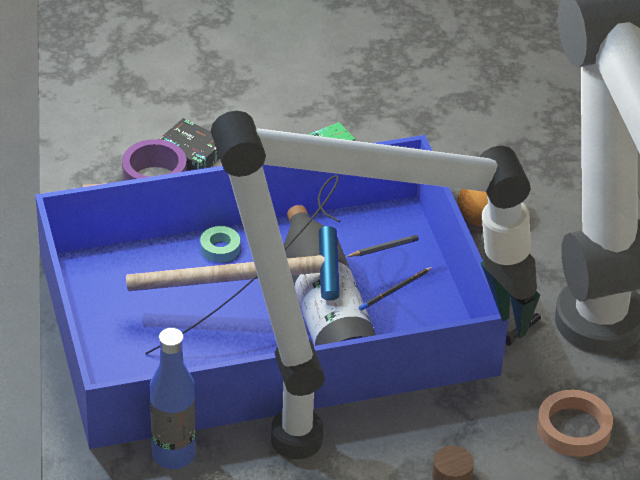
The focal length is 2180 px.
Prompt: For a two-finger grasp, how wide is the roll of tape at (x=569, y=442)? Tell me briefly.
Response: To grasp the roll of tape at (x=569, y=442), the gripper must open about 0.10 metres.

Prompt: What distance is the box at (x=193, y=144) from the camera at? Tell me briefly.
Response: Looking through the camera, the box at (x=193, y=144) is about 3.43 metres away.

Prompt: Tell me the distance from the viewpoint to the roll of tape at (x=569, y=442). Tell me briefly.
Response: Looking through the camera, the roll of tape at (x=569, y=442) is about 3.01 metres away.

